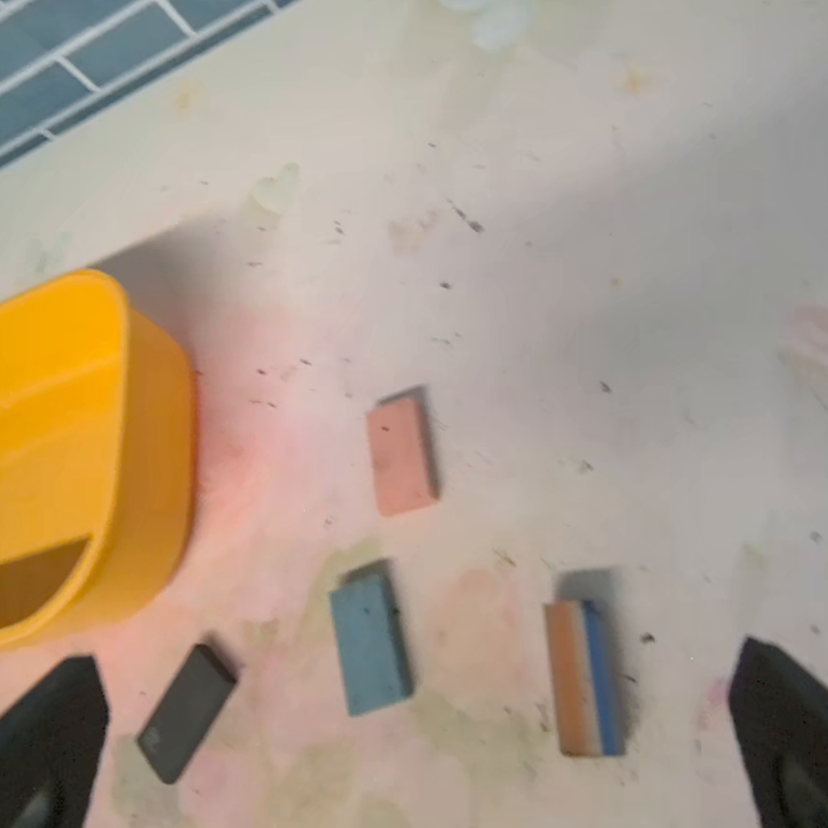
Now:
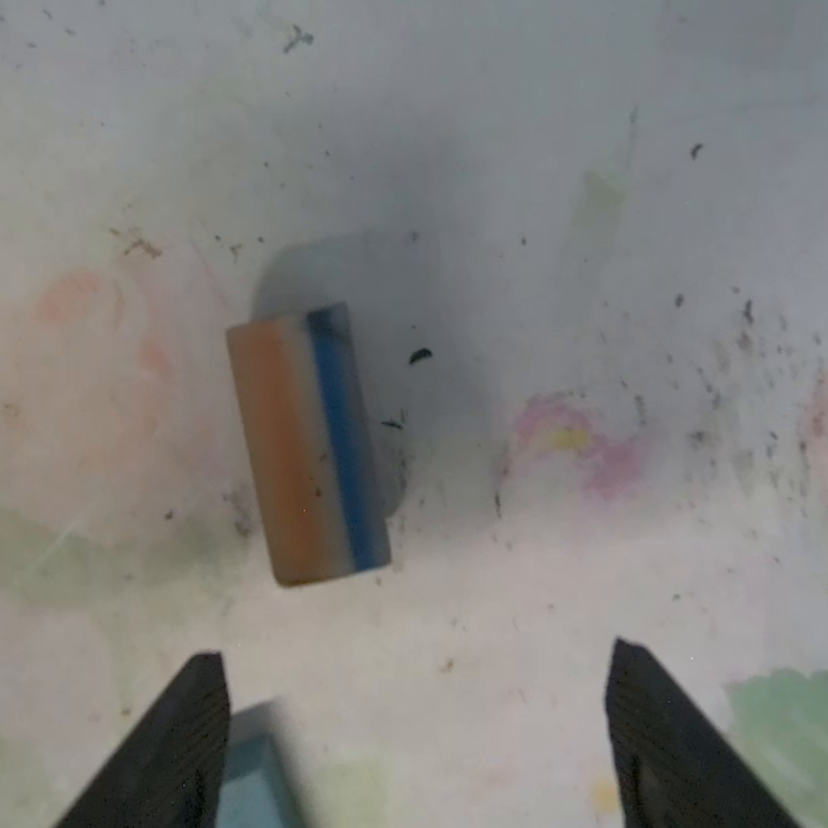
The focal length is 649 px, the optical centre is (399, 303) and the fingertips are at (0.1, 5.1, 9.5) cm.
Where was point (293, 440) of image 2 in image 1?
[572, 668]
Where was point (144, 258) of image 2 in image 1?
[507, 566]
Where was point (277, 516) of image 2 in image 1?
[563, 715]
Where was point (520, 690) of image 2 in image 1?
out of view
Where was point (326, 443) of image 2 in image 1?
[589, 673]
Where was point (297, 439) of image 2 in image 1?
[575, 668]
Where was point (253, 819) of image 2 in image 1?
out of view
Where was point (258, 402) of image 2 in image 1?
[556, 647]
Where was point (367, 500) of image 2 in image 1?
[613, 716]
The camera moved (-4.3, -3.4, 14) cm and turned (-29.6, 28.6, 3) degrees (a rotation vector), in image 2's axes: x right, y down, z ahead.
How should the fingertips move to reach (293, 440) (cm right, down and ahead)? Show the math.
Same point in image 1: (572, 668)
Lens distortion: small, but non-square pixels can throw off triangulation
Depth ≈ 11.3 cm
Right of the camera ≈ -1.8 cm
Down from the camera ≈ 2.2 cm
From the fingertips = (right, down, depth) − fingertips = (-1.8, 2.2, 11.3) − (0.1, 5.1, 9.5) = (-1.9, -2.9, 1.8) cm
Between the fingers? no
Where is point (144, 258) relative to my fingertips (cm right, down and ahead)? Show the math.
Same point in image 1: (507, 566)
Lens distortion: small, but non-square pixels can throw off triangulation
Depth ≈ 12.3 cm
Right of the camera = (x − centre x) × depth / focal length = (144 − 399) × 12.3 / 649 = -4.8 cm
Down from the camera = (y − centre y) × depth / focal length = (258 − 303) × 12.3 / 649 = -0.9 cm
From the fingertips = (right, down, depth) − fingertips = (-4.8, -0.9, 12.3) − (0.1, 5.1, 9.5) = (-4.9, -6.0, 2.8) cm
Between the fingers? no
